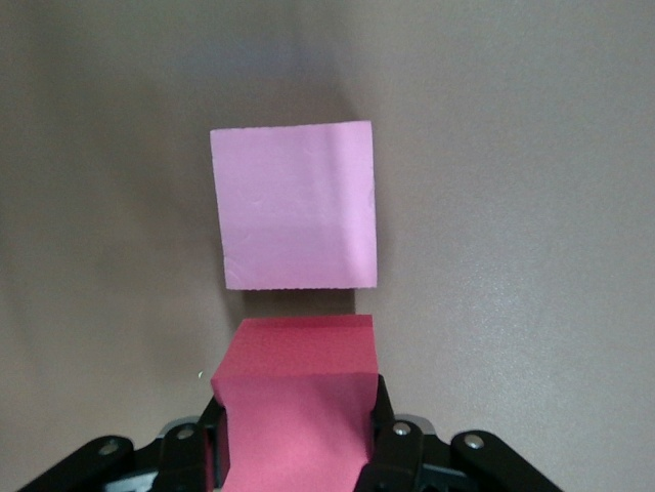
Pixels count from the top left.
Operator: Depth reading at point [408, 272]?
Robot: 21 cm
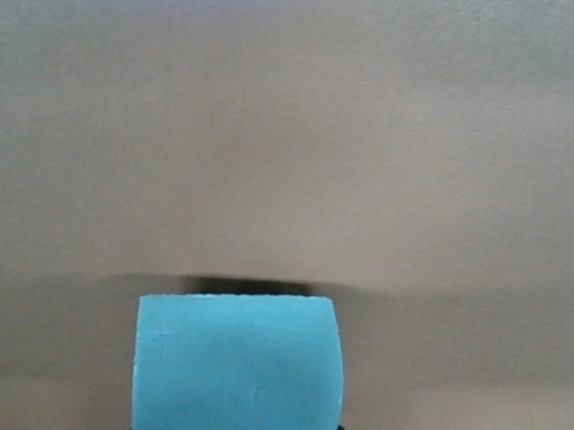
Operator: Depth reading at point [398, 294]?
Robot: 19 cm
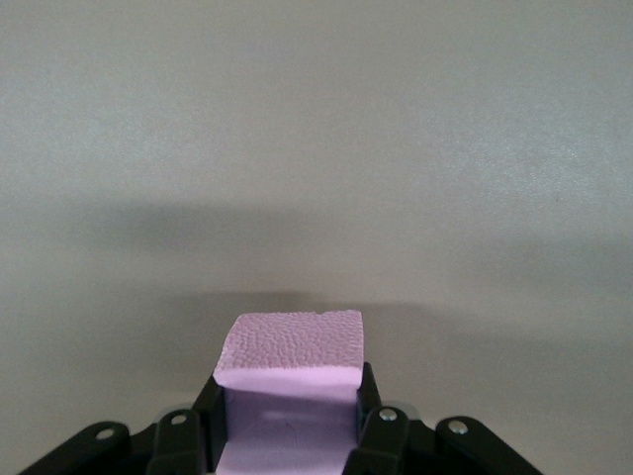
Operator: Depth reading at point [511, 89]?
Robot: 22 cm
